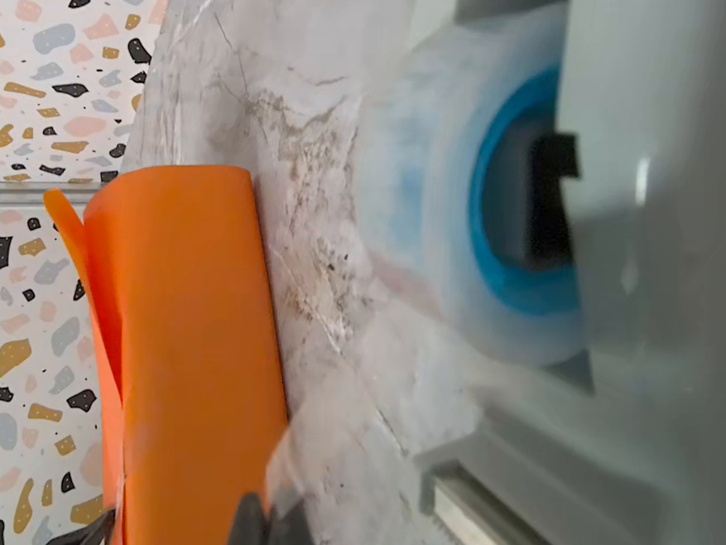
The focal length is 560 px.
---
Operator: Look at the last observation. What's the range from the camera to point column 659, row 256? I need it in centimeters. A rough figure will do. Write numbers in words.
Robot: seven centimetres
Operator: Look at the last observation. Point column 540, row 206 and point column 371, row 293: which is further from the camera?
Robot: point column 371, row 293
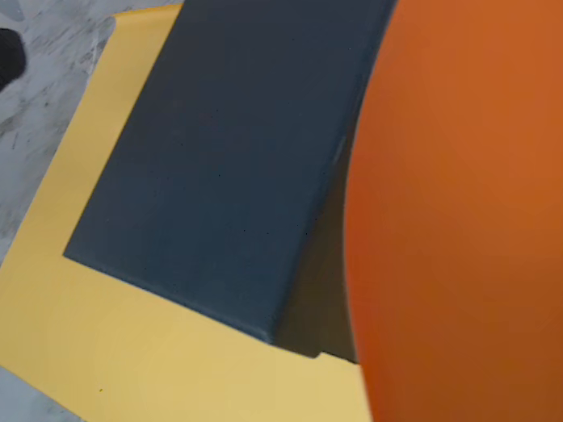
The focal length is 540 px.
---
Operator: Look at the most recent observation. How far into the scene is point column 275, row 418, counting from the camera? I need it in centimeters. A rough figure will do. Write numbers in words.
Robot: twenty-five centimetres
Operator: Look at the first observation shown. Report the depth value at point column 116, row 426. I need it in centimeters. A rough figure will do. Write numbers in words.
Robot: twenty-six centimetres
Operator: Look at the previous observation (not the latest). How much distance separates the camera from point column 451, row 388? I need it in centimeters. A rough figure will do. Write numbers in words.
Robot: eighteen centimetres
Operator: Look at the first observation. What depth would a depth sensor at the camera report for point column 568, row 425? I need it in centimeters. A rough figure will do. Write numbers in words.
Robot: ten centimetres
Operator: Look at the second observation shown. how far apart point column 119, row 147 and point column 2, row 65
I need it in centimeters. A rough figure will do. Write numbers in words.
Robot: five centimetres
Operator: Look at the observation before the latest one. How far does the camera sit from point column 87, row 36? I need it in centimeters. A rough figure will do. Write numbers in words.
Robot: fifty-seven centimetres
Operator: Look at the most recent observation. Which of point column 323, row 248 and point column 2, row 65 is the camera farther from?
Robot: point column 2, row 65
